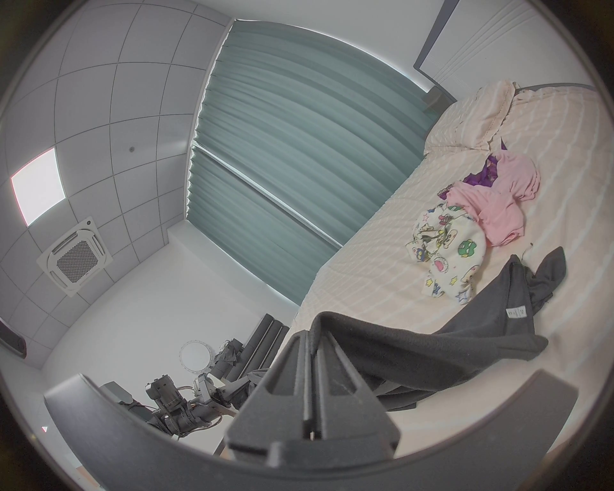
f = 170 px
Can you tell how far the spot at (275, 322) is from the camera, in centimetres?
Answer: 258.8
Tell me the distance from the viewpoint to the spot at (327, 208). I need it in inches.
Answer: 71.4
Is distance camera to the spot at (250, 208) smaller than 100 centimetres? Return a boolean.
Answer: False
